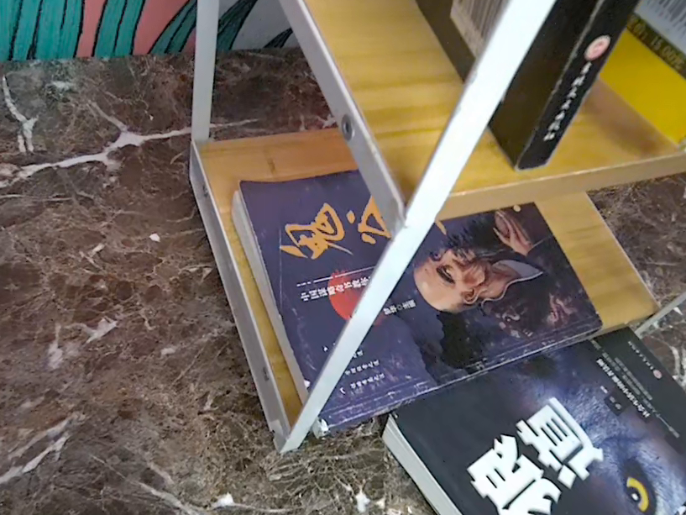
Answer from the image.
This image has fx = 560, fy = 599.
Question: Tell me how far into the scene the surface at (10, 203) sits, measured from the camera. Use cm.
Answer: approx. 37.7 cm

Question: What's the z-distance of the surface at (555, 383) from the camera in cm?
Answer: approx. 38.4 cm

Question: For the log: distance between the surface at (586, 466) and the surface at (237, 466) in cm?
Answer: approx. 22.0 cm

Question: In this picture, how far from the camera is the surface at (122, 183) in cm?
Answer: approx. 40.7 cm

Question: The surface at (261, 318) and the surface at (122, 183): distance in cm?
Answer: approx. 15.5 cm

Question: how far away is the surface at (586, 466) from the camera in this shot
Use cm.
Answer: approx. 34.9 cm

